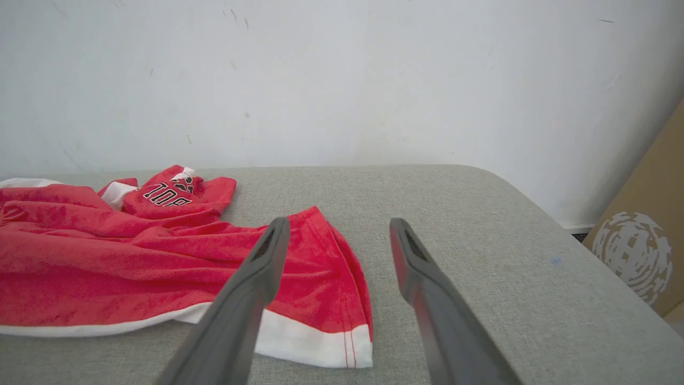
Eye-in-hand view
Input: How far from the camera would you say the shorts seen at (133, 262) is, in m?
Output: 0.189 meters
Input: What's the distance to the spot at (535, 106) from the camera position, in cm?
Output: 51.2 centimeters
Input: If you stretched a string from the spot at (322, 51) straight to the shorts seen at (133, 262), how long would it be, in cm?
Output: 42.0 centimeters
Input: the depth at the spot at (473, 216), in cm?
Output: 30.7 centimeters
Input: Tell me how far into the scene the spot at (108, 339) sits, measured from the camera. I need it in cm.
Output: 16.9 centimeters
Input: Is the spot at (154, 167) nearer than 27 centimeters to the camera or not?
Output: No
